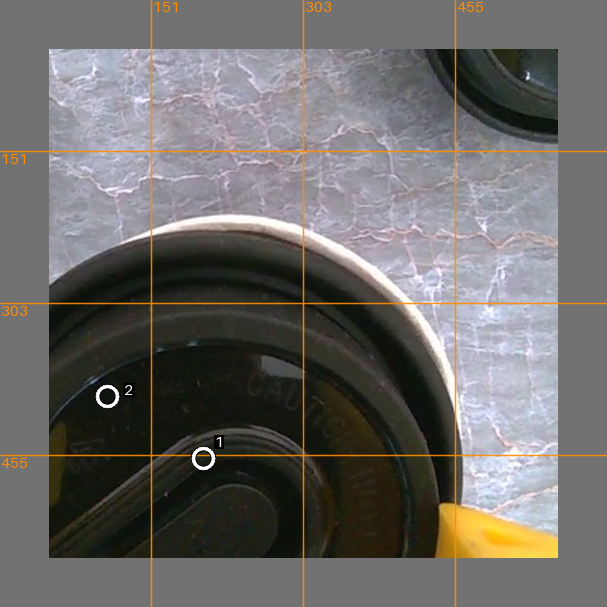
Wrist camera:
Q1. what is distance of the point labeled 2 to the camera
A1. Approximately 0.085m.

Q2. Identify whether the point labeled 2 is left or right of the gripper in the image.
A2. Left.

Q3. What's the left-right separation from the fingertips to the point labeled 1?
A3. 0.002m left.

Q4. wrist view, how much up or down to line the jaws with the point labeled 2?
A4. 0.025m up.

